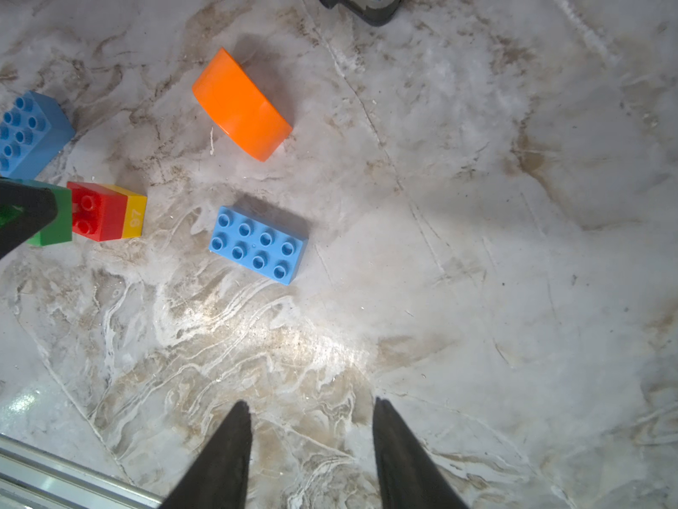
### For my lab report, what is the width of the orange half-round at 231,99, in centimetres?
Just about 3 centimetres.

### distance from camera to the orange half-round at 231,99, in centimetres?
It's 17 centimetres away.

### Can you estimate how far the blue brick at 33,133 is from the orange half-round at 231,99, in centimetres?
Looks like 17 centimetres.

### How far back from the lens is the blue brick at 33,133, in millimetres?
Somewhere near 220 millimetres.

